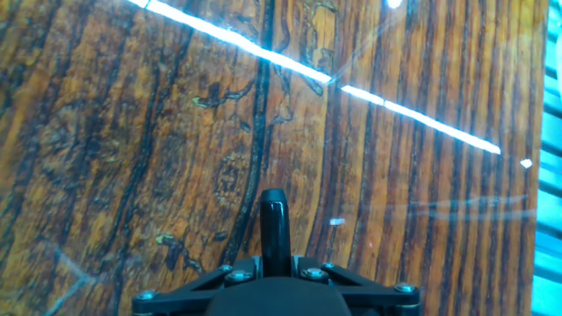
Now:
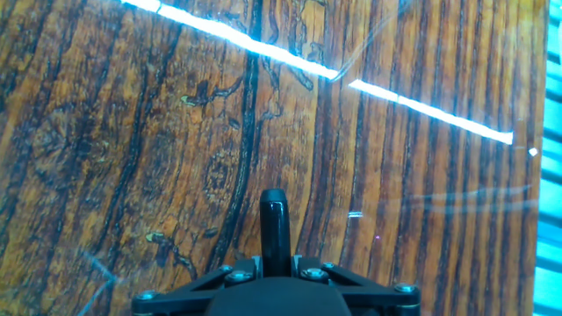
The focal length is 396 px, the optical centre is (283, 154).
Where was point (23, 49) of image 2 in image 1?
[31, 44]
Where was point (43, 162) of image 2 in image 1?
[51, 161]
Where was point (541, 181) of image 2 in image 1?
[539, 192]
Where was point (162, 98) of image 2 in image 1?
[174, 99]
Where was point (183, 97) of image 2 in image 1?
[195, 99]
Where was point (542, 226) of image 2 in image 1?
[539, 236]
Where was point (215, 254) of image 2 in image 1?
[225, 257]
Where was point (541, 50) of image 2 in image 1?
[539, 65]
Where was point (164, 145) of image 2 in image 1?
[175, 146]
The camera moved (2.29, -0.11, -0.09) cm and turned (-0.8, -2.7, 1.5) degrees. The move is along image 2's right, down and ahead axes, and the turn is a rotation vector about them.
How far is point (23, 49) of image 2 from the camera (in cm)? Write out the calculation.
Match in image 1: (31, 44)
Lens distortion: small
Corrected for the turn = (31, 44) rotated by (0.8, 2.7, -1.5) degrees = (53, 47)
Disparity in x = 53 - 23 = 30 px
Pixels from centre = 53 - 283 = -230 px
Depth = (focal length * move right - pixels from centre * move ahead) / disparity = (396 * 2.29 - (-230) * (-0.09)) / 30 = (906.84 - 20.7) / 30 = 886.14 / 30 = 29.5 cm
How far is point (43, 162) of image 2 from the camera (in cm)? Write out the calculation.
Match in image 1: (51, 161)
Lens distortion: small
Corrected for the turn = (51, 161) rotated by (0.8, 2.7, -1.5) degrees = (76, 161)
Disparity in x = 76 - 43 = 33 px
Pixels from centre = 76 - 283 = -207 px
Depth = (focal length * move right - pixels from centre * move ahead) / disparity = (396 * 2.29 - (-207) * (-0.09)) / 33 = (906.84 - 18.63) / 33 = 888.21 / 33 = 26.9 cm
